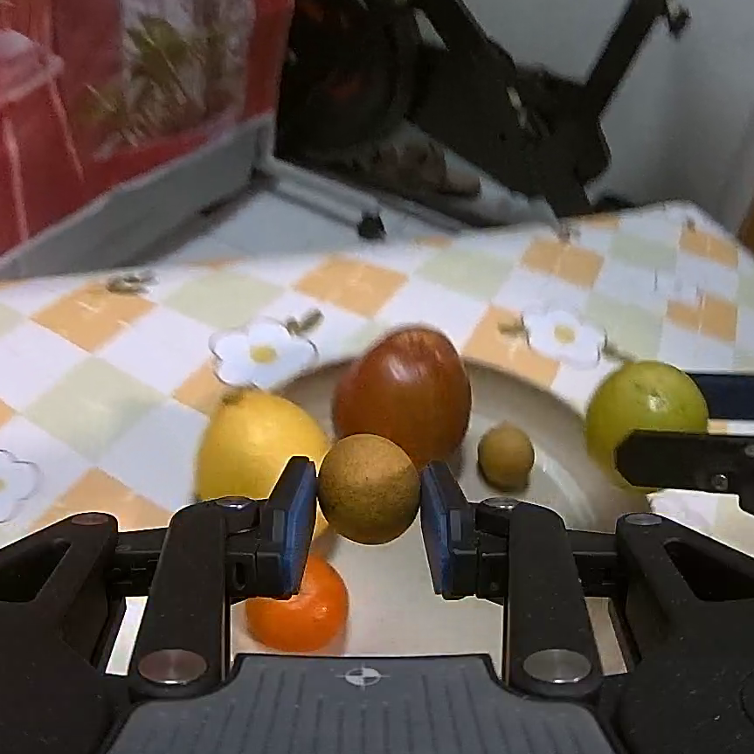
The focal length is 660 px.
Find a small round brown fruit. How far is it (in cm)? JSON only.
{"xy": [367, 487], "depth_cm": 14.2}
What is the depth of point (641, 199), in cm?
136.4
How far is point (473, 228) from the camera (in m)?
1.36
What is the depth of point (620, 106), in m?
1.28
